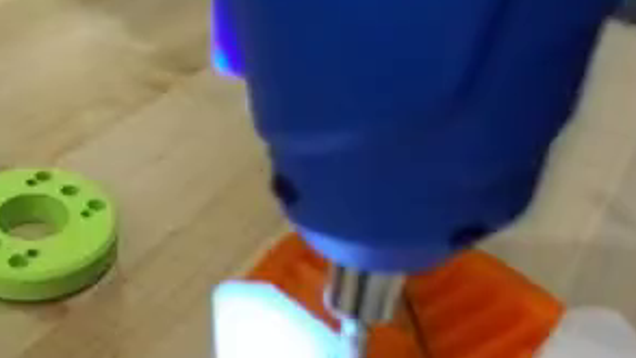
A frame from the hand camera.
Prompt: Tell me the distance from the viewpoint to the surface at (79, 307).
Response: Around 373 millimetres.

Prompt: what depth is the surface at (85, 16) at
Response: Around 621 millimetres.

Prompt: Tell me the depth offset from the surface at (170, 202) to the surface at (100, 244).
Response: Something like -67 millimetres.

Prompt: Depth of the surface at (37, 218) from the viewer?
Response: The depth is 409 millimetres.

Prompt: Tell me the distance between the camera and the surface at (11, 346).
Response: I'd say 346 millimetres.

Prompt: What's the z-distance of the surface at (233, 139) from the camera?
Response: Its depth is about 514 millimetres.

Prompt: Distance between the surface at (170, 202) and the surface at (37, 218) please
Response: It comes to 78 millimetres.

